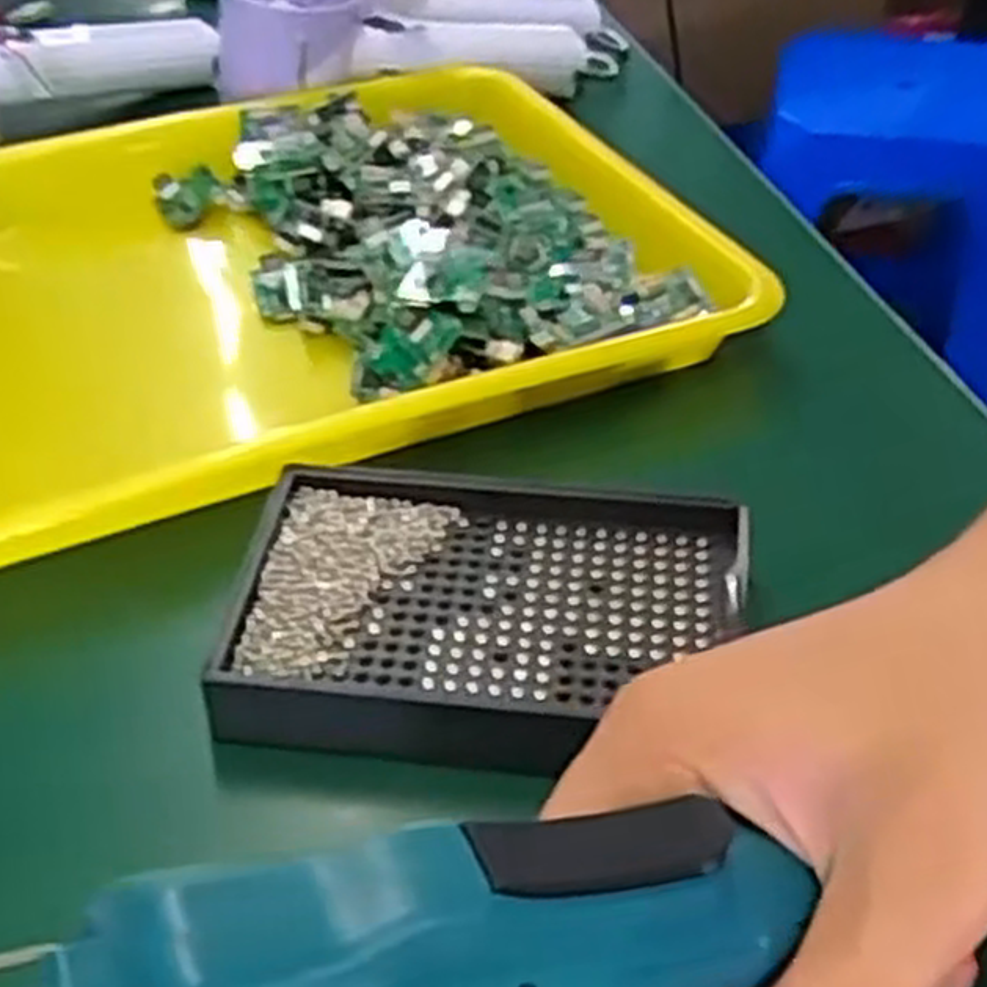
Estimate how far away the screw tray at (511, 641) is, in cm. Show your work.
Endpoints: (241, 583), (743, 628)
True size ≈ 13.9 cm
Size in the image = √((743 - 241)² + (628 - 583)²) = 504 px
Focal length ≈ 1210 px
Depth = focal length × true size / size in the image = 1210 × 13.9 / 504 = 33.4 cm
